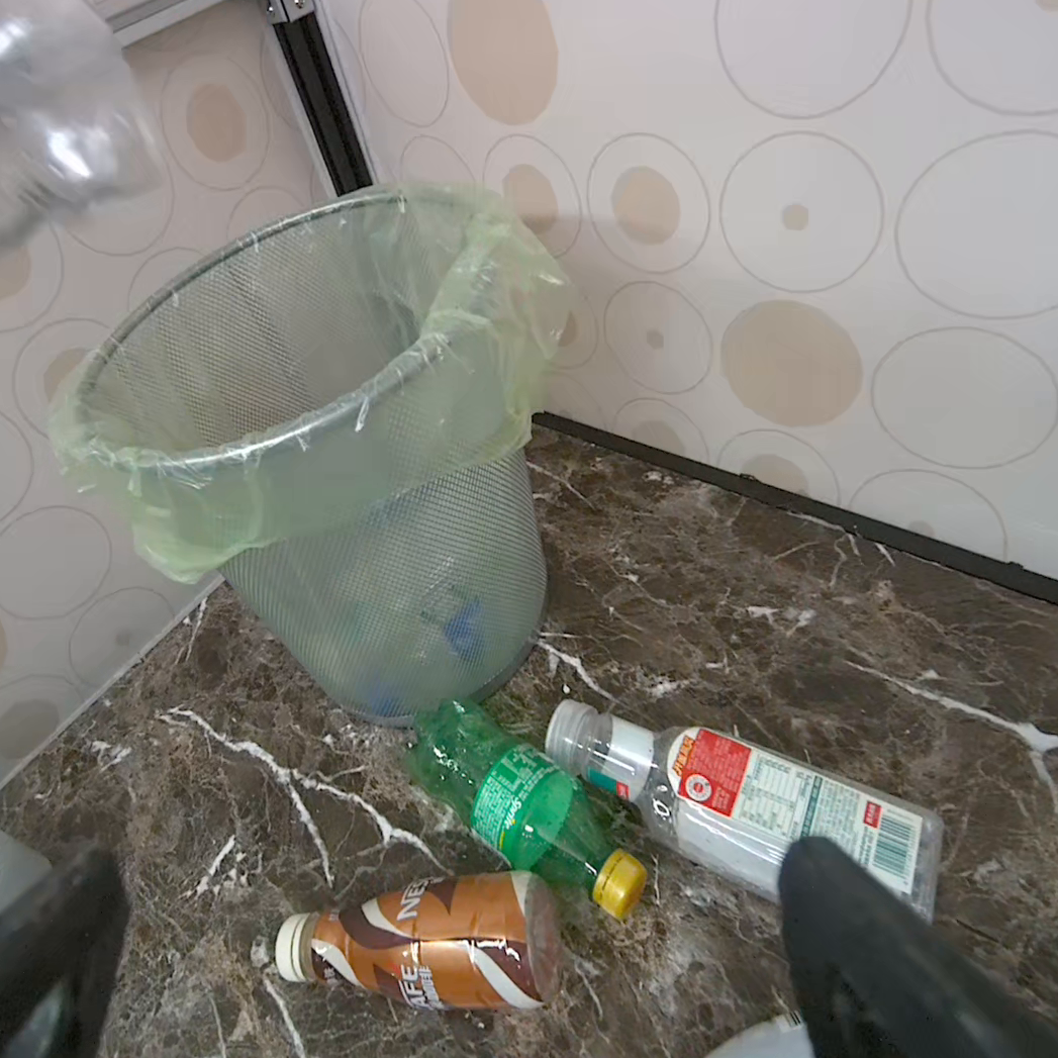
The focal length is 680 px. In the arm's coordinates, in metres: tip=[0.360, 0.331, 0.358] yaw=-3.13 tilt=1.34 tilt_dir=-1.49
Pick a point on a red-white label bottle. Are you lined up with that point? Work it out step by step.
Red-white label bottle: pixel (762, 814)
Spot straight below the gripper: below the image
Error right in the image ≈ 0.087 m
Error up in the image ≈ 0.127 m
Image right, in the arm's axes = (cos(yaw), sin(yaw)) = (cos(-3.13), sin(-3.13)) = (-1.000, -0.012)
Image up, in the arm's axes = (-sin(yaw), cos(yaw)) = (0.012, -1.000)
Move = error right · image right + error up · image up = 0.087 · (-1.000, -0.012) + 0.127 · (0.012, -1.000) = (-0.085, -0.128) m
Goal = tip + move = (0.360, 0.331) + (-0.085, -0.128) = (0.275, 0.203) m
Length of the move = √((-0.085)² + (-0.128)²) = 0.154 m
Lined up (within 0.02 m)? 0.154 ≥ 0.02, so no
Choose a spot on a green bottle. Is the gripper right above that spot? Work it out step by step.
Green bottle: pixel (517, 802)
Spot straight below the gripper: below the image
Error right in the image ≈ -0.040 m
Error up in the image ≈ 0.148 m
Image right, in the arm's axes = (cos(yaw), sin(yaw)) = (cos(-3.13), sin(-3.13)) = (-1.000, -0.012)
Image up, in the arm's axes = (-sin(yaw), cos(yaw)) = (0.012, -1.000)
Move = error right · image right + error up · image up = -0.040 · (-1.000, -0.012) + 0.148 · (0.012, -1.000) = (0.042, -0.148) m
Goal = tip + move = (0.360, 0.331) + (0.042, -0.148) = (0.402, 0.183) m
Length of the move = √(0.042² + (-0.148)²) = 0.154 m
Lined up (within 0.02 m)? 0.154 ≥ 0.02, so no
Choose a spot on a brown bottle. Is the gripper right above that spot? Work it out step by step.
Brown bottle: pixel (428, 950)
Spot straight below the gripper: below the image
Error right in the image ≈ -0.093 m
Error up in the image ≈ 0.084 m
Image right, in the arm's axes = (cos(yaw), sin(yaw)) = (cos(-3.13), sin(-3.13)) = (-1.000, -0.012)
Image up, in the arm's axes = (-sin(yaw), cos(yaw)) = (0.012, -1.000)
Move = error right · image right + error up · image up = -0.093 · (-1.000, -0.012) + 0.084 · (0.012, -1.000) = (0.094, -0.083) m
Goal = tip + move = (0.360, 0.331) + (0.094, -0.083) = (0.454, 0.248) m
Length of the move = √(0.094² + (-0.083)²) = 0.125 m
Lined up (within 0.02 m)? 0.125 ≥ 0.02, so no
